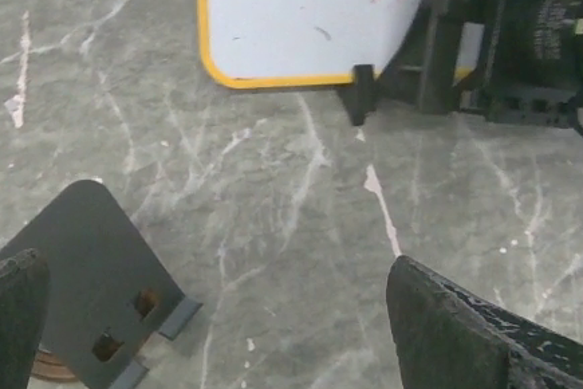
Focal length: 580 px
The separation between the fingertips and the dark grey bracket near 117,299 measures 14.9 cm.
